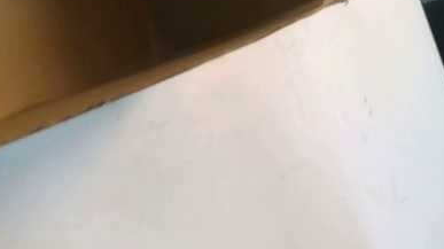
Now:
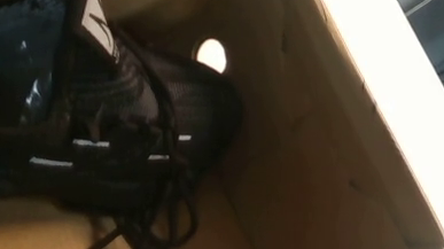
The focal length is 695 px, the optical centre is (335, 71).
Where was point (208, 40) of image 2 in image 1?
out of view
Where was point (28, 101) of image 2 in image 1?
out of view
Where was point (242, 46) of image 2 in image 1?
out of view
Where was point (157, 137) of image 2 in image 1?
out of view
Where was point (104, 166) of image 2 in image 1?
out of view
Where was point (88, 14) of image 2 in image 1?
out of view
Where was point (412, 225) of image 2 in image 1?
out of view
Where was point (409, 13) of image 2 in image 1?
out of view
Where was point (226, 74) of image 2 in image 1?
out of view
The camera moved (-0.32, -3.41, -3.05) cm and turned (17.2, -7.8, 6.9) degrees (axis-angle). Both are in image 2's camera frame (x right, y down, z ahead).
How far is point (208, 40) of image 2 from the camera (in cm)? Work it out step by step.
In image 1: out of view, so can't triangulate
Estimated depth: about 44.5 cm
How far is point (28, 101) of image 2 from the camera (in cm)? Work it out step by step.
In image 1: out of view, so can't triangulate
Estimated depth: about 27.0 cm
